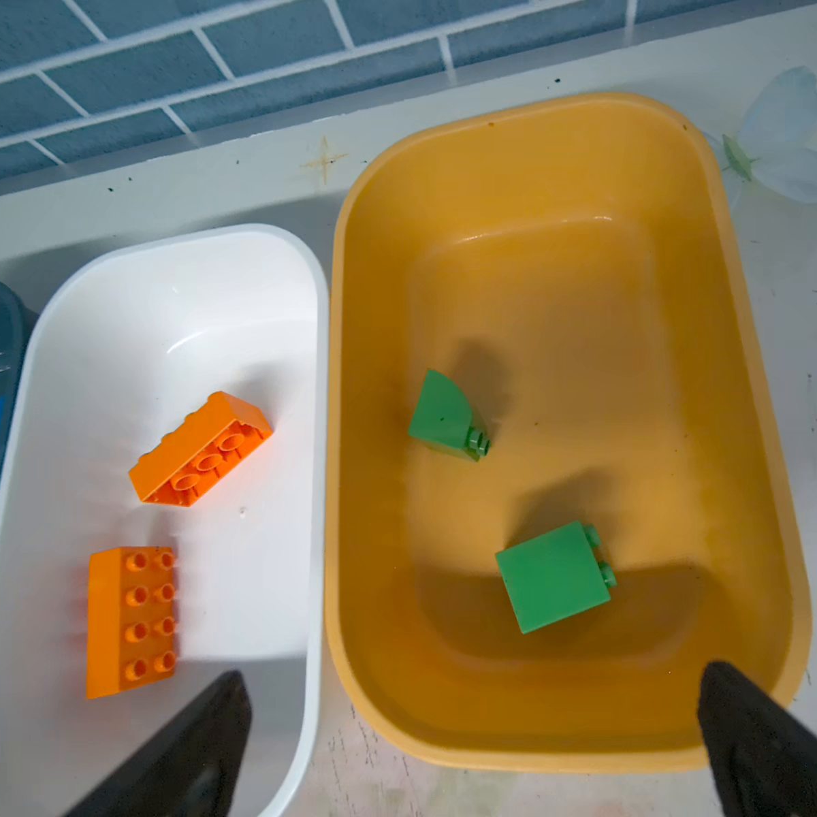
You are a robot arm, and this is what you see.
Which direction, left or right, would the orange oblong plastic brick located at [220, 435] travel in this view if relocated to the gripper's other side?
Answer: right
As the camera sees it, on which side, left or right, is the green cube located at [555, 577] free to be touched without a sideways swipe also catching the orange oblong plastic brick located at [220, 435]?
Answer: right
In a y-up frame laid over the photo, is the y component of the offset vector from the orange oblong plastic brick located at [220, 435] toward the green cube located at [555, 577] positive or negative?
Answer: negative
